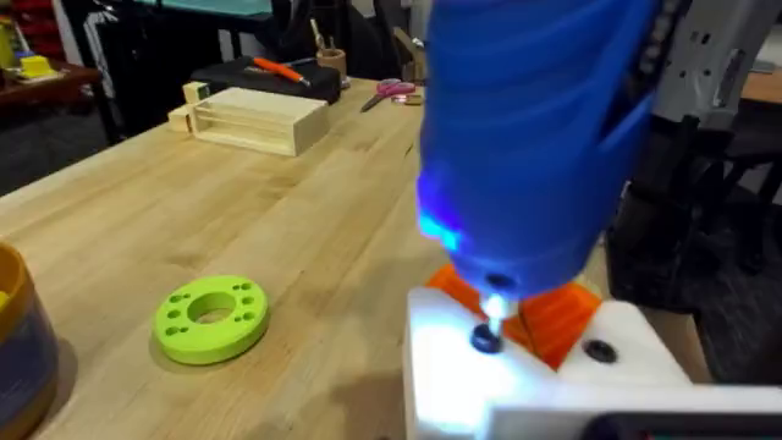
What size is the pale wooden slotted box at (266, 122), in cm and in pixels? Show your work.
Physical size ≈ 21.4 cm
Opposite edges: (189, 111), (326, 131)
Apparent size = sqrt((326 - 189)^2 + (131 - 111)^2) = 138 px
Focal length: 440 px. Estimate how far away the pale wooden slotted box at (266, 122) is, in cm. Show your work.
Distance = focal length * physical size / apparent size = 440 * 21.4 / 138 = 68.2 cm
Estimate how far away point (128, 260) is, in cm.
44.6
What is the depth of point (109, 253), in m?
0.45
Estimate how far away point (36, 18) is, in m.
2.89
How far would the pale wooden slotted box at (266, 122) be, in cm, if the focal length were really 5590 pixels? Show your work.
Distance = focal length * physical size / apparent size = 5590 * 21.4 / 138 = 866.9 cm
